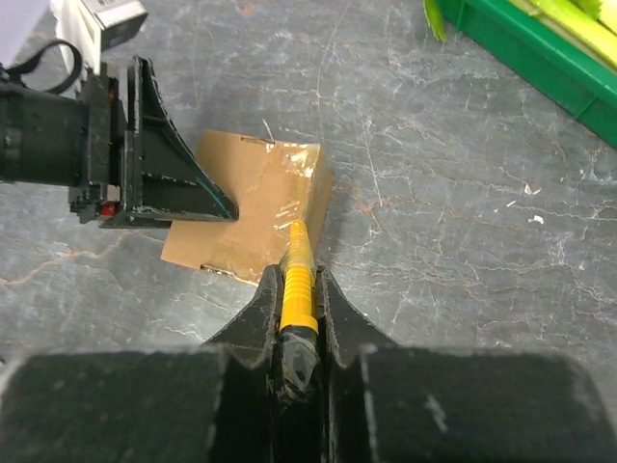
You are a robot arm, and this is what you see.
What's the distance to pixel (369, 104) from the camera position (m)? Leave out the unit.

0.346

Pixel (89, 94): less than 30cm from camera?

Yes.

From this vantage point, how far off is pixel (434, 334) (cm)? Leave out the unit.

29.3

